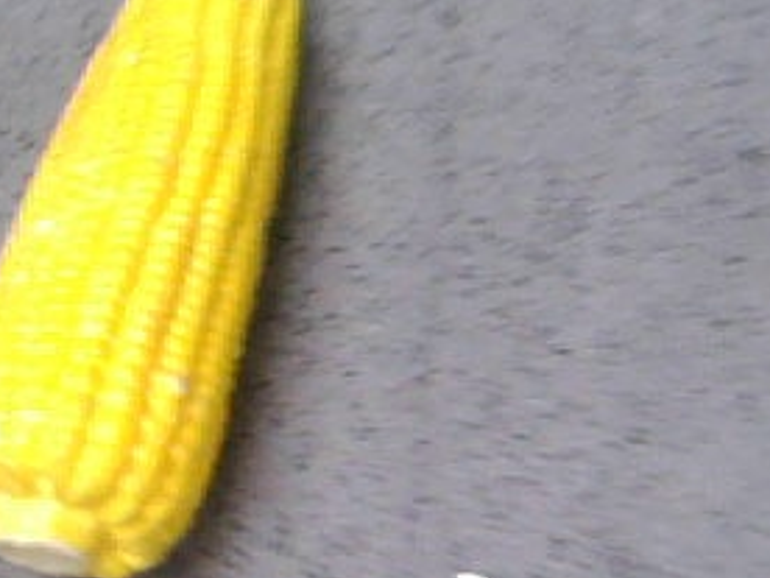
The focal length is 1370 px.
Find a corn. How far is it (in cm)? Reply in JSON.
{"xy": [85, 400], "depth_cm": 23.9}
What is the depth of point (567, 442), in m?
0.289
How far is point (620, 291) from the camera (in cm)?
31.3
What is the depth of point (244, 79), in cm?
29.6
